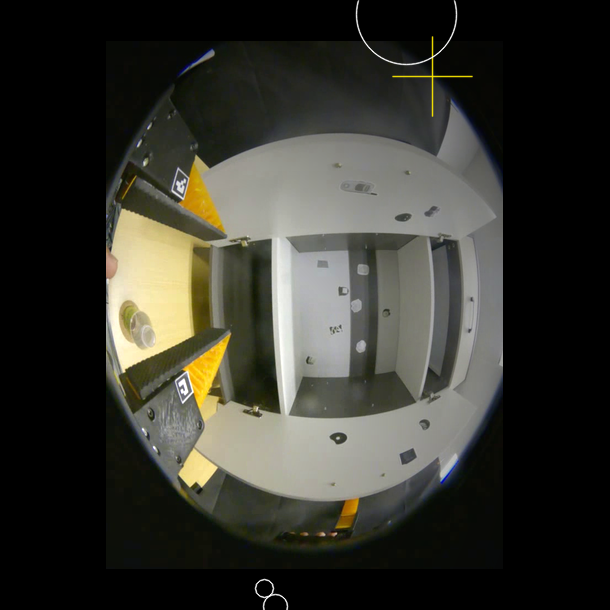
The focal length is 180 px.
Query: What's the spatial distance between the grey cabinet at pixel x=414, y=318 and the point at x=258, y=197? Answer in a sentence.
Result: The estimated distance from the point at x=258, y=197 to the grey cabinet at pixel x=414, y=318 is 557 mm.
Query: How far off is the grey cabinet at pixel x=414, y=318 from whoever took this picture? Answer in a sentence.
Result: By my estimate, the grey cabinet at pixel x=414, y=318 is 448 mm from the camera.
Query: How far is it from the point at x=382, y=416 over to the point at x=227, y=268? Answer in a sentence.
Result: The actual distance between the point at x=382, y=416 and the point at x=227, y=268 is close to 614 mm.
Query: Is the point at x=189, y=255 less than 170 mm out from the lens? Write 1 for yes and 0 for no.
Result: 0
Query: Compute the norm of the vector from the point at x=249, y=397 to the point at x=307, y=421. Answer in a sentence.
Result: The distance of the point at x=249, y=397 from the point at x=307, y=421 is about 209 mm.
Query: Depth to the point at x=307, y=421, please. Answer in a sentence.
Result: The z-distance from the camera to the point at x=307, y=421 is 364 mm.
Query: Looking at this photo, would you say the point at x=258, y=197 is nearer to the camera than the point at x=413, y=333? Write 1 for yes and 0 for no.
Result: 1
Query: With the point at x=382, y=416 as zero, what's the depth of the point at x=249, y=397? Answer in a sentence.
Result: Subtracting the depth of the point at x=382, y=416 from that of the point at x=249, y=397 gives 99 mm.
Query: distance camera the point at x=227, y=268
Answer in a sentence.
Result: The point at x=227, y=268 lies at roughly 432 mm from the camera.
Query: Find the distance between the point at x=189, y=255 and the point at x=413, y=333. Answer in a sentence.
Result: The distance from the point at x=189, y=255 to the point at x=413, y=333 is 811 mm.
